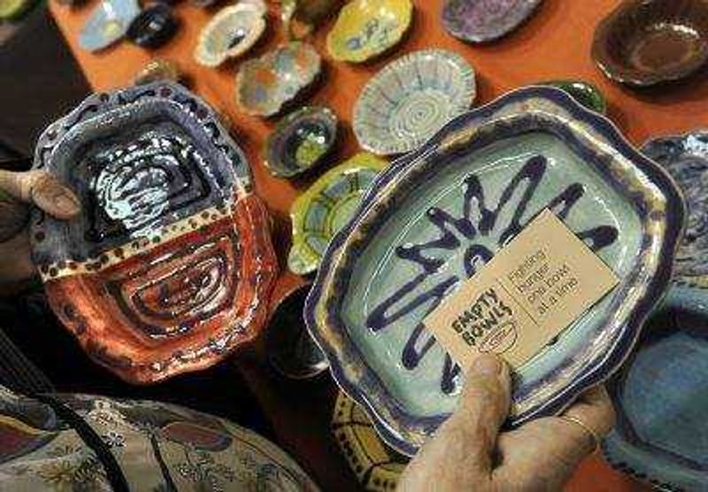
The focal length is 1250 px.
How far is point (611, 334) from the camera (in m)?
0.587
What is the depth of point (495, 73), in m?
0.885
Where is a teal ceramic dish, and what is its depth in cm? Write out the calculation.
Location: (467, 233)
Endpoints: (332, 365), (642, 156)
Size in the image = sqrt((642 - 332)^2 + (365 - 156)^2) = 374 px
Physical size ≈ 20.0 cm
Depth = focal length * physical size / size in the image = 1250 * 20.0 / 374 = 66.8 cm
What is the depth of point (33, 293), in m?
0.882
